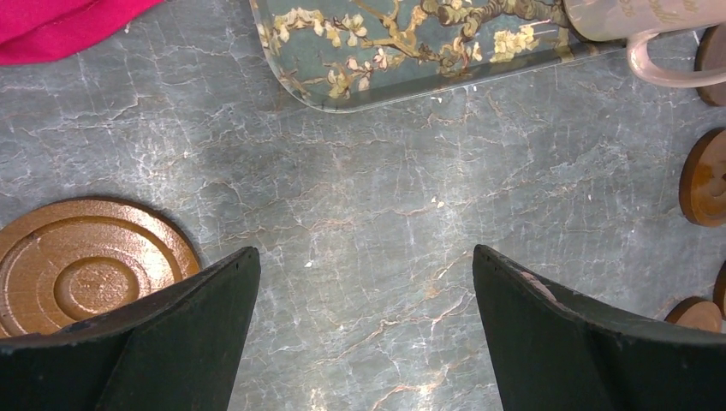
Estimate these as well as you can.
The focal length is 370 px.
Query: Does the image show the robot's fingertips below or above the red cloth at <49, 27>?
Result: In the image, the robot's fingertips are below the red cloth at <49, 27>.
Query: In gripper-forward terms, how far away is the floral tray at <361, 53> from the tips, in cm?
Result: It's 14.9 centimeters.
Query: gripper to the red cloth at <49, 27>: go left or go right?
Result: Looks like left.
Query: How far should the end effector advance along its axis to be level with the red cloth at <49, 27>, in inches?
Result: Approx. 4.1 inches.
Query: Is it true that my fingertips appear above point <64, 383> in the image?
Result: Yes.
